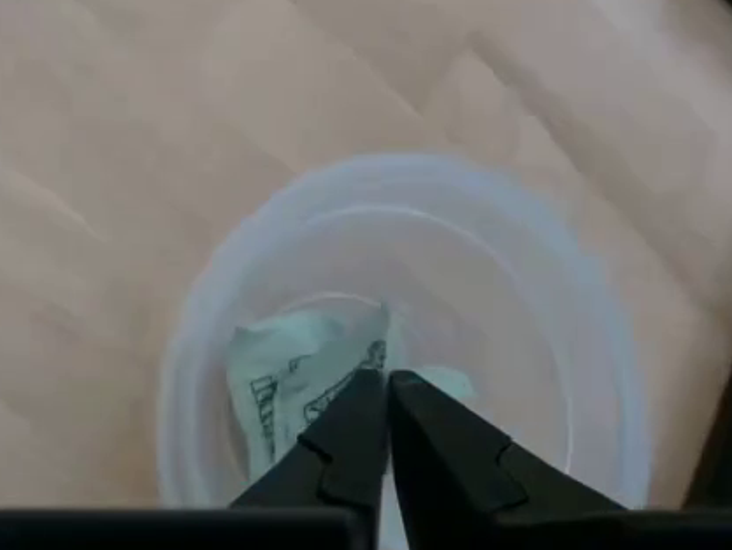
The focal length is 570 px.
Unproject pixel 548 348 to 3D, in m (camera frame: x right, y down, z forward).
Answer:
(0.065, 0.026, 0.207)

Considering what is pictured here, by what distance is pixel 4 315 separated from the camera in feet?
0.43

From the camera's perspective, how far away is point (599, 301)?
22.0 cm

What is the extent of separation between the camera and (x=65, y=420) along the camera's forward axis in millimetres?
134

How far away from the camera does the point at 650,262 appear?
0.780ft

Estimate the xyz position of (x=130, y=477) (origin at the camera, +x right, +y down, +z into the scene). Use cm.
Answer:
(-6.0, 5.1, 13.8)

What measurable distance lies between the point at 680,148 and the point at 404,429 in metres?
0.23

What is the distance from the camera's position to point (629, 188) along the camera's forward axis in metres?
0.24

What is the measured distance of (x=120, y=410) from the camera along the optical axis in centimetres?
14.0

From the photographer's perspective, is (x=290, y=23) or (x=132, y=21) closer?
(x=132, y=21)

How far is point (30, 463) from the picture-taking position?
0.13 metres

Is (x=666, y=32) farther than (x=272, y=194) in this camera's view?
Yes

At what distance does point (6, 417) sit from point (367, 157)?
0.13m

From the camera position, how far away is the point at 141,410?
142mm

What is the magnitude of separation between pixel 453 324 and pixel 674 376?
10.7cm

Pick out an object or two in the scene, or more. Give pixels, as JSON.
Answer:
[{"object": "clear cup", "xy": [553, 329]}, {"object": "packet", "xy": [290, 389]}]

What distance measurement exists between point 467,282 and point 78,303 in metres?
0.12

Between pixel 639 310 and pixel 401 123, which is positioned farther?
pixel 639 310
